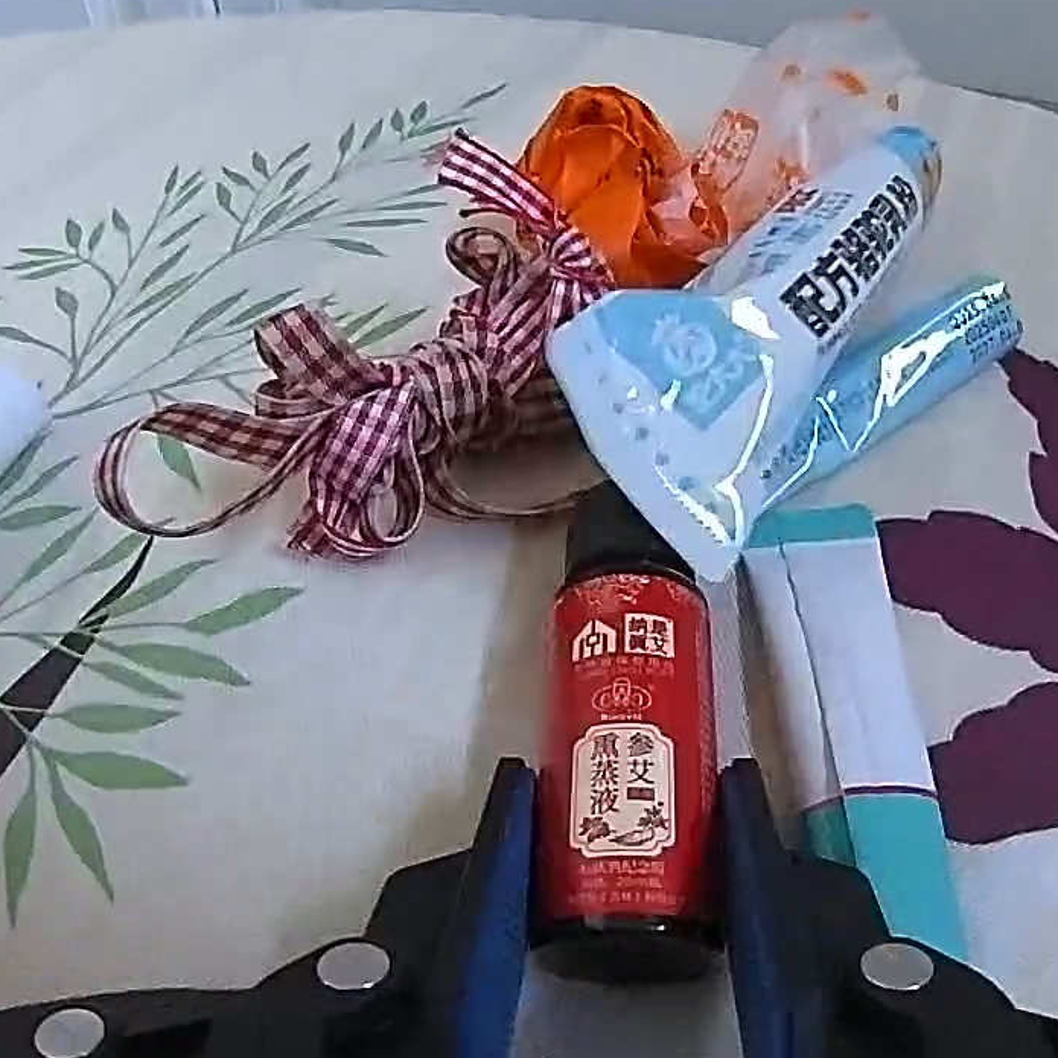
- Is the red bottle at column 623, row 891 small enough across to fit a 42 mm opening?
- yes
- What's the distance to the red bottle at column 623, row 891 from the camera position in millimeters?
- 101 mm
